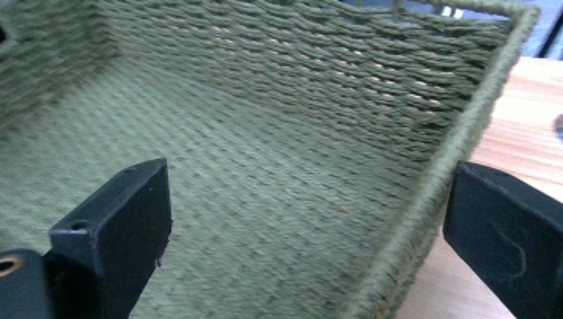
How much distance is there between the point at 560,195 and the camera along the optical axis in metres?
0.212

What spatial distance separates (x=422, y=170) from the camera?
0.766 ft

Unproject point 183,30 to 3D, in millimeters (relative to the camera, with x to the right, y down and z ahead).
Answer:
(-86, -113, 298)

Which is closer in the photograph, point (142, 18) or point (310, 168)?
point (310, 168)

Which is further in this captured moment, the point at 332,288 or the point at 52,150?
the point at 52,150

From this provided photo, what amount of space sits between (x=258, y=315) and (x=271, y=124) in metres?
0.154

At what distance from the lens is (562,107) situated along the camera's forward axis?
0.260m

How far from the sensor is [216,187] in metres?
0.253

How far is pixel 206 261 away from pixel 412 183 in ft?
0.469

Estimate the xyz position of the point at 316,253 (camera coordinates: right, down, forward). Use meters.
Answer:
(0.021, 0.057, 0.205)

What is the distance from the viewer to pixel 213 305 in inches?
7.57

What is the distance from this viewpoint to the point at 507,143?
0.800ft

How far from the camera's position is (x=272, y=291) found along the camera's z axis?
19.3 centimetres

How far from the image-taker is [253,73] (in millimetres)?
288

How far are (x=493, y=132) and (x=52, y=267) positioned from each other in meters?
0.277

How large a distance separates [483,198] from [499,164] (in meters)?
0.183

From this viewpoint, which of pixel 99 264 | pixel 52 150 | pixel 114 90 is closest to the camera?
pixel 99 264

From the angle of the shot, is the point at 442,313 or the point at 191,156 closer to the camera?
the point at 442,313

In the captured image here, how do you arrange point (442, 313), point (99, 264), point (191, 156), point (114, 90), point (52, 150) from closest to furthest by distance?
point (99, 264) < point (442, 313) < point (191, 156) < point (52, 150) < point (114, 90)

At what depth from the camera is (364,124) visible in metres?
0.262

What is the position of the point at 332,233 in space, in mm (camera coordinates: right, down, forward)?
(32, 46, 213)

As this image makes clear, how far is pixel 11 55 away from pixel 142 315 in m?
0.276

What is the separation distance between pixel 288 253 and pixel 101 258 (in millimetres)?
156
